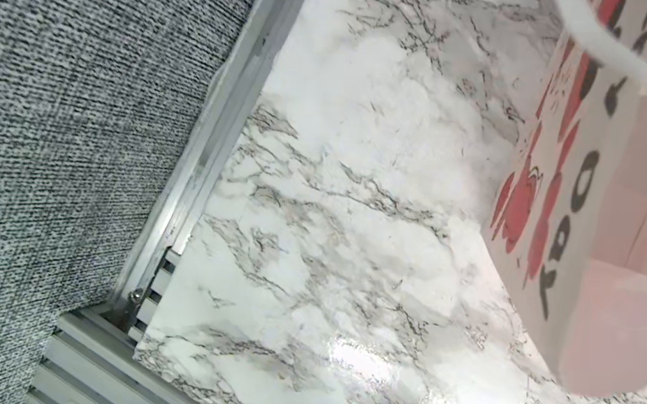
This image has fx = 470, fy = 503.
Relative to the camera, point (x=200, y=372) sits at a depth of 41 cm.
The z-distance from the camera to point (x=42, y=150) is 35 cm.
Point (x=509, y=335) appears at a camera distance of 33 cm.
